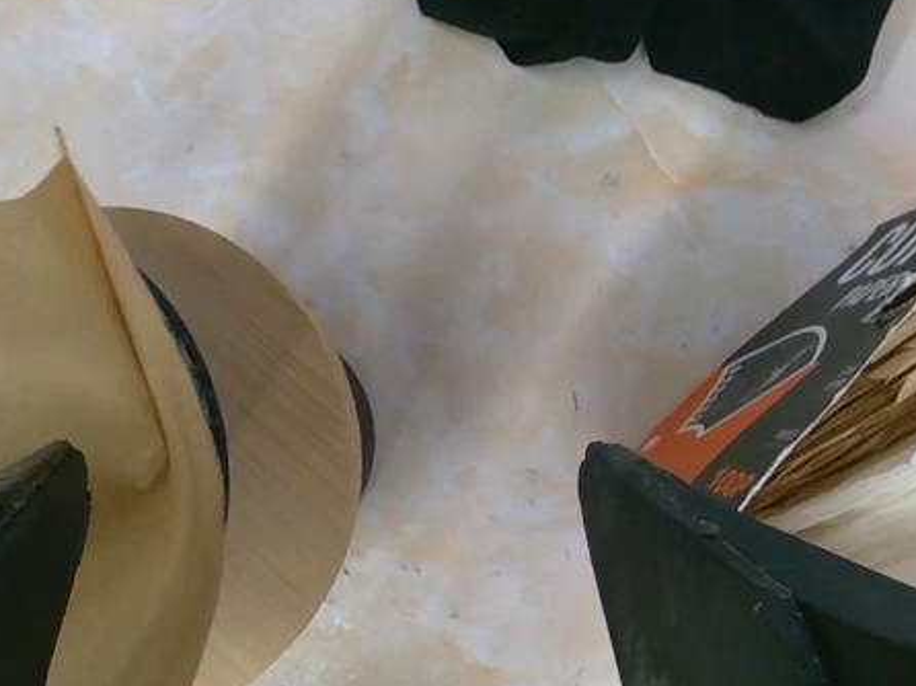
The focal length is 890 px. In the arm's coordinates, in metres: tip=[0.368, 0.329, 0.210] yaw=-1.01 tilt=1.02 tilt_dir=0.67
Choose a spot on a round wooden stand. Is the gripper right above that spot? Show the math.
Round wooden stand: at (298, 422)
Spot straight below the gripper: (426, 463)
Error right in the image ≈ -0.017 m
Error up in the image ≈ 0.008 m
Image right, in the arm's axes = (cos(yaw), sin(yaw)) = (cos(-1.01), sin(-1.01)) = (0.532, -0.847)
Image up, in the arm's axes = (-sin(yaw), cos(yaw)) = (0.847, 0.532)
Move = error right × image right + error up × image up = -0.017 × (0.532, -0.847) + 0.008 × (0.847, 0.532) = (-0.002, 0.019) m
Target = tip + move = (0.368, 0.329) + (-0.002, 0.019) = (0.366, 0.348) m
Distance to move = √((-0.002)² + 0.019²) = 0.019 m
Lined up (within 0.02 m)? 0.019 < 0.02, so yes
